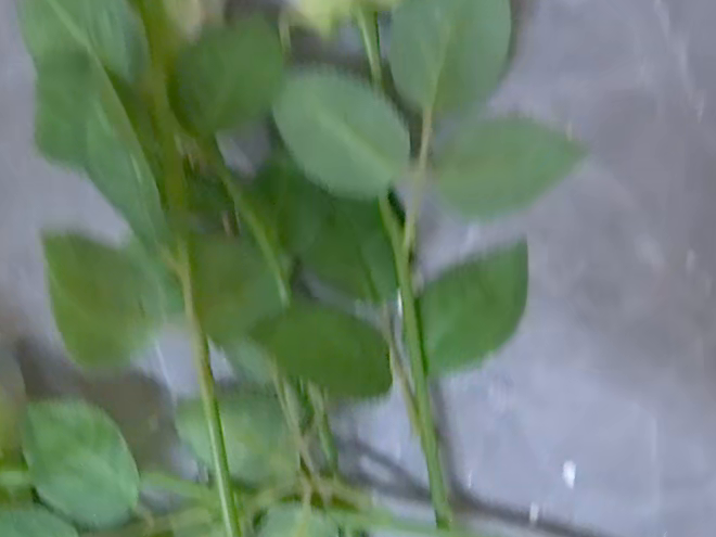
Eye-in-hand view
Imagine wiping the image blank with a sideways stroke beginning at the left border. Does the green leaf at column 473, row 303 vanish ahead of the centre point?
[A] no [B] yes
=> A
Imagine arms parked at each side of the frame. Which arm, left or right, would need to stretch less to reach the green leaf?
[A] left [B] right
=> B
